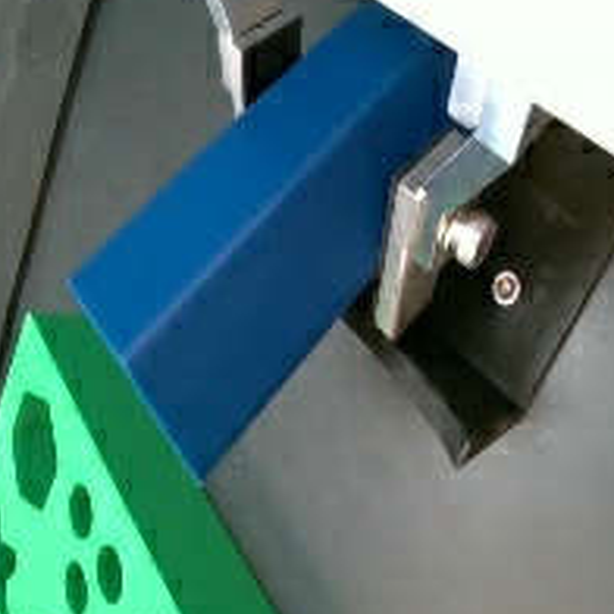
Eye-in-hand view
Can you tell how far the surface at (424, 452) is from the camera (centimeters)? 20.3
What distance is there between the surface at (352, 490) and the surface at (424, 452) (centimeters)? 3.7
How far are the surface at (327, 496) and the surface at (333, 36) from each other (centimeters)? 15.3
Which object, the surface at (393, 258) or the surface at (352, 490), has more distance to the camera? surface at (352, 490)
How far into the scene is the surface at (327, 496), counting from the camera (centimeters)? 22.7
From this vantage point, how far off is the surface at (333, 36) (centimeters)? 13.5
